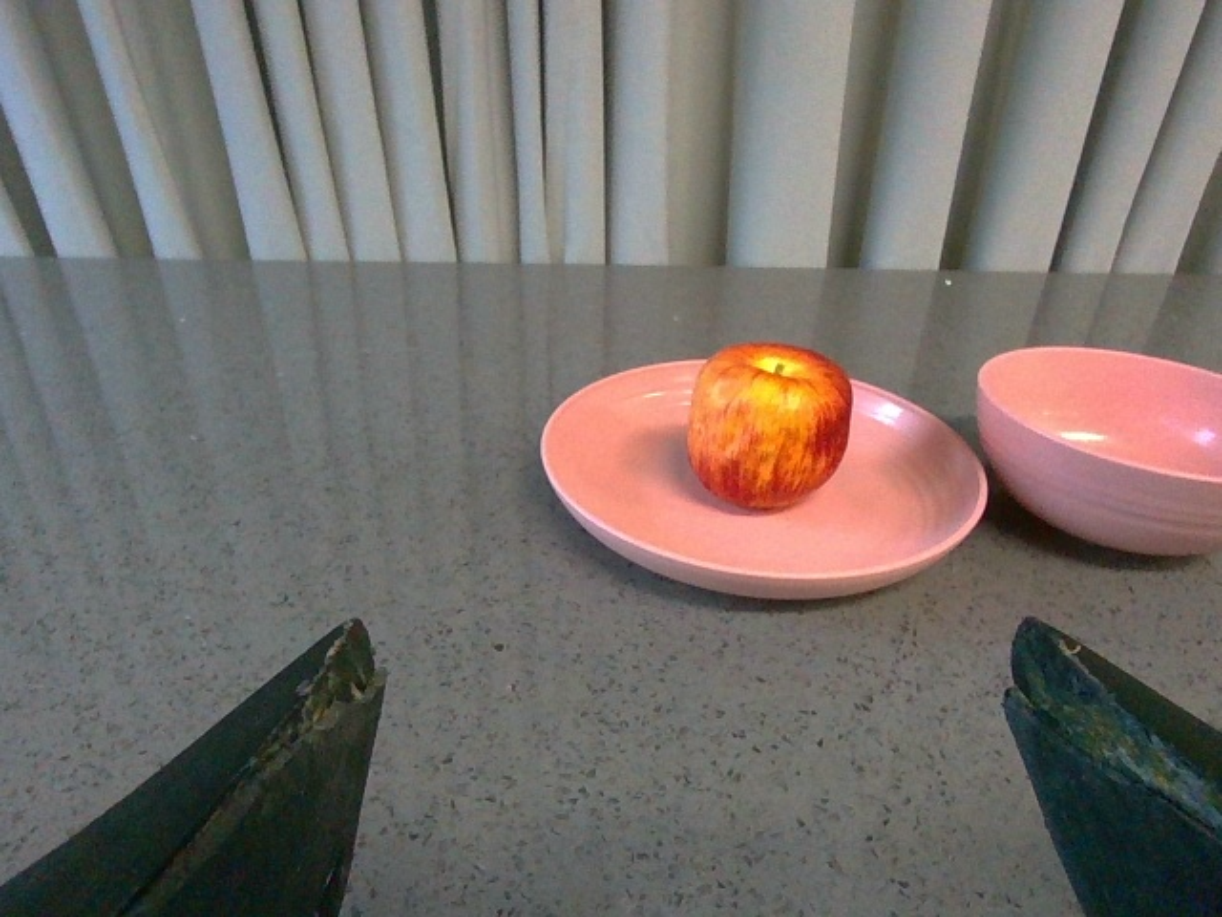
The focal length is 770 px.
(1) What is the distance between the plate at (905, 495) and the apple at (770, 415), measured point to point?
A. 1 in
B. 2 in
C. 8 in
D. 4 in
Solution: D
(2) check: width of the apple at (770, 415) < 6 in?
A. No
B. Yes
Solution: B
